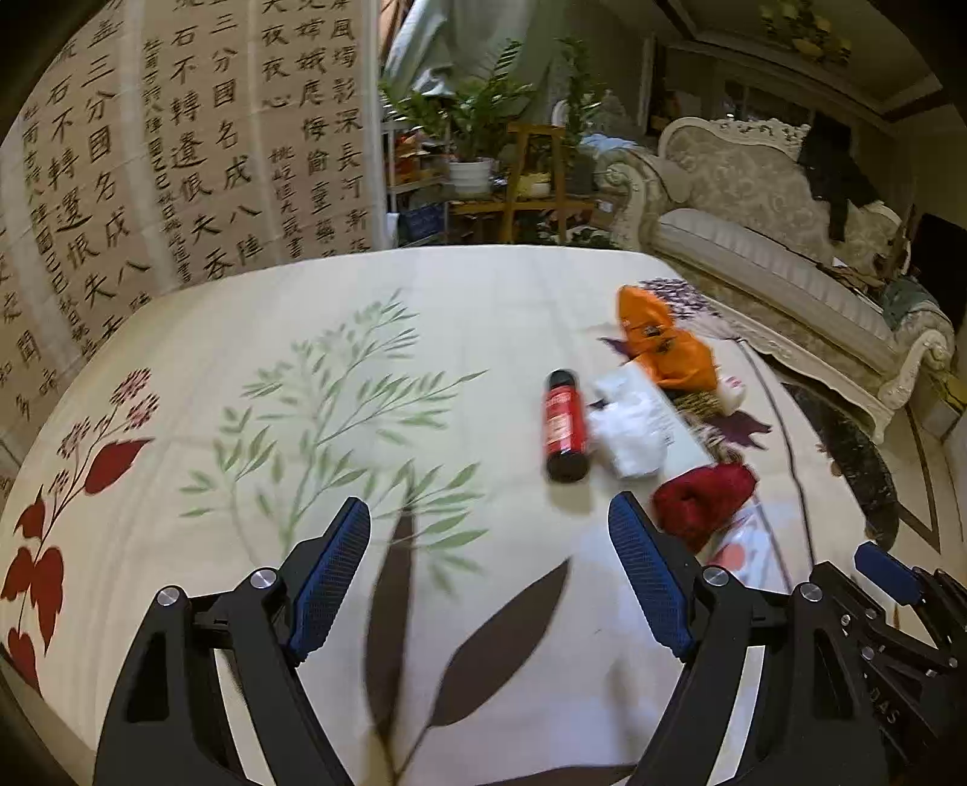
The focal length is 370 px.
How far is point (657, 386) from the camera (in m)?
0.219
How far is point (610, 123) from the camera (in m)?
2.582
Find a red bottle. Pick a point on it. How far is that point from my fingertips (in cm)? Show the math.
Where the fingertips would meet: at (487, 502), depth: about 13.1 cm
Red bottle: at (565, 438), depth: about 17.9 cm
Forward = object depth - fingertip depth = 17.9 - 13.1 = 4.8 cm
Right of the fingertips: about 3.8 cm
Down from the fingertips: about -1.9 cm
Total distance = sqrt(forward^2 + right^2 + down^2) = sqrt(4.8^2 + 3.8^2 + (-1.9)^2) = 6.4 cm
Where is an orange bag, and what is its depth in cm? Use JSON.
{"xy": [669, 353], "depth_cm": 21.3}
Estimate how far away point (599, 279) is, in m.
0.362
